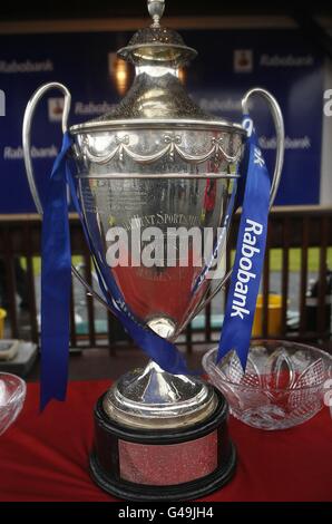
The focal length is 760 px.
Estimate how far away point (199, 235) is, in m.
0.99
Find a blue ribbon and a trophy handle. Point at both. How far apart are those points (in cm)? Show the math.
Blue ribbon: at (56, 283), depth ≈ 100.1 cm
Trophy handle: at (275, 174), depth ≈ 104.5 cm
Gap across the image ≈ 33.1 cm
Depth gap = 104.5 − 100.1 = 4.4 cm
Total distance = √(gap across the image² + depth gap²) = √(33.1² + 4.4²) = 33.4 cm
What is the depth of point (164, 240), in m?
0.97
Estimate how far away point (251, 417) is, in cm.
106.9
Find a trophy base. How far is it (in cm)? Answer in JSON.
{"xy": [163, 457], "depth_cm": 94.9}
